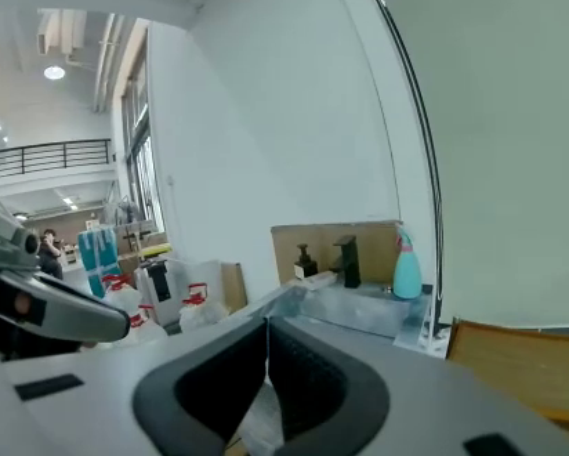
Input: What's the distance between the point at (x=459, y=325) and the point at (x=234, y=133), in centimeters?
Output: ~129.6 cm
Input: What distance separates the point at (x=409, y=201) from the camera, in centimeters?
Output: I'd estimate 59.8 cm.
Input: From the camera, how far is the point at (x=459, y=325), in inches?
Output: That's 19.7 in.
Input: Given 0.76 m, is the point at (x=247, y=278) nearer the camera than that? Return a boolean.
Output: false
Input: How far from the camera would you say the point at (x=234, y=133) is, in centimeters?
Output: I'd say 108.1 cm.
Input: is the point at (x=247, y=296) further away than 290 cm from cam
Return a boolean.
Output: false
